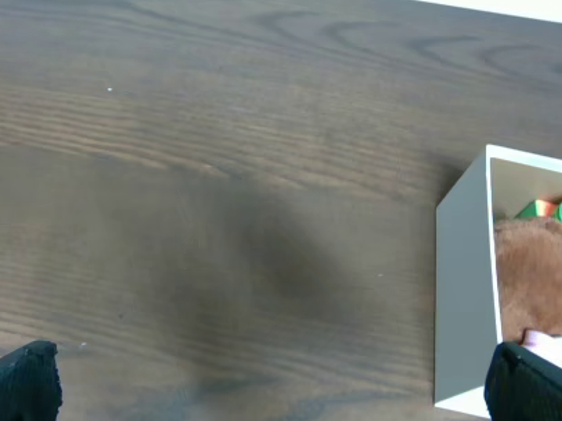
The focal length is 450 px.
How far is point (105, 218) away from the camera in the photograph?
400 millimetres

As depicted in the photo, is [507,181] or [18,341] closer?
[18,341]

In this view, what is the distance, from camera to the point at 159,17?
0.551 metres

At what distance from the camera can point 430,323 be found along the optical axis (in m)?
0.387

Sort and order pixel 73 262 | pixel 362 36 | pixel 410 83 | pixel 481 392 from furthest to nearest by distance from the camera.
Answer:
pixel 362 36
pixel 410 83
pixel 73 262
pixel 481 392

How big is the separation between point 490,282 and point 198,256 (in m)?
0.231

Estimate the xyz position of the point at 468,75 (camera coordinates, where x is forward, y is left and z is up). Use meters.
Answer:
(0.560, -0.232, 0.168)

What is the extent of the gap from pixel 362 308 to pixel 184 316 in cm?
15.0

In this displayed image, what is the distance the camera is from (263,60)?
531 mm

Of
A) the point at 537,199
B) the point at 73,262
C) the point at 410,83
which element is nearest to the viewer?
the point at 73,262

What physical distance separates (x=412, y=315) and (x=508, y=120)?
0.926 ft

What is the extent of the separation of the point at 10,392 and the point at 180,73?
46.8cm

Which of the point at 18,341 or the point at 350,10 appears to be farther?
the point at 350,10

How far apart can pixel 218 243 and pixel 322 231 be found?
0.097 meters

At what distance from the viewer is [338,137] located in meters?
0.483

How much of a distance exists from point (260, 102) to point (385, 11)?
248 millimetres

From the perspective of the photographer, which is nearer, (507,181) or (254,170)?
(507,181)

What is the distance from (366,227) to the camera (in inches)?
16.91

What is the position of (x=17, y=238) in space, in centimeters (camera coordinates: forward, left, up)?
(38.0, 22.9, -2.4)

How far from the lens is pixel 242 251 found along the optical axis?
40.0 centimetres

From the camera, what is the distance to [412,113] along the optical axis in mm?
513

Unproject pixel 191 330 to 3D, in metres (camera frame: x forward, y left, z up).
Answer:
(0.359, 0.072, -0.096)

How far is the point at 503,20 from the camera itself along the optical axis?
24.64 inches
